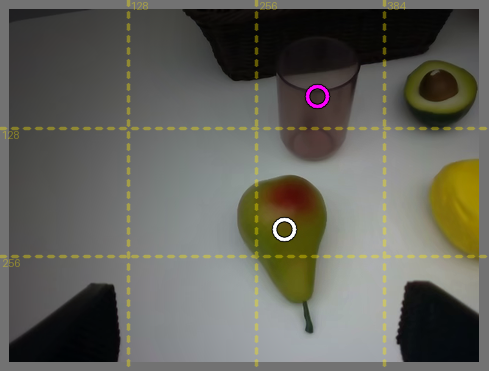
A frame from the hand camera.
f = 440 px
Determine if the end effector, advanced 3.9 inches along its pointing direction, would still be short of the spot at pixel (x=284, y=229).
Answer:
Yes.
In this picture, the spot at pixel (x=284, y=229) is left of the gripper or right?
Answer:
Right.
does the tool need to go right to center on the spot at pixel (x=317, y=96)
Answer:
Yes.
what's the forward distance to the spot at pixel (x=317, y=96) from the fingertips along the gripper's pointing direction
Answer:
9.9 inches.
